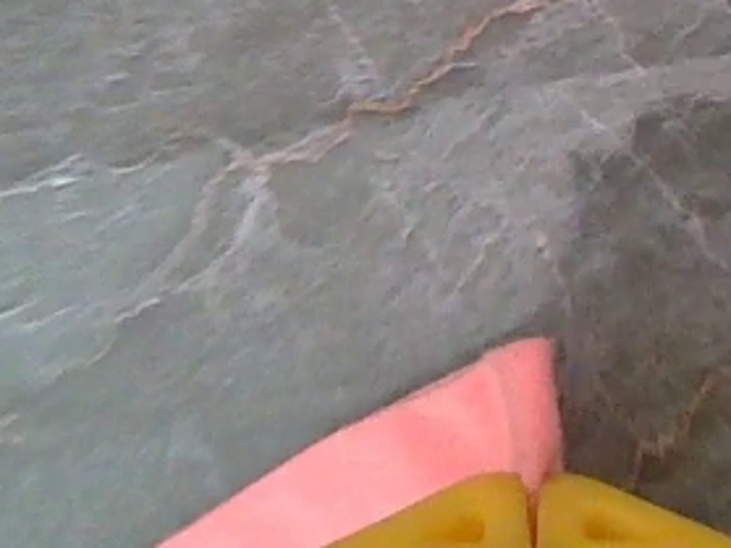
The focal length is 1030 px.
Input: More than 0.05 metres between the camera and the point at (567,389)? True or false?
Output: True.
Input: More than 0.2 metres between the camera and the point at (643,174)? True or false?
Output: False.
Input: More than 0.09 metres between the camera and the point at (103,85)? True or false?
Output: True.
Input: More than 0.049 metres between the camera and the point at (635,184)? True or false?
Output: True.
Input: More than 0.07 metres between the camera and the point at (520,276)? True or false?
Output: True.
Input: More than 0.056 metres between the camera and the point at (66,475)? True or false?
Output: True.
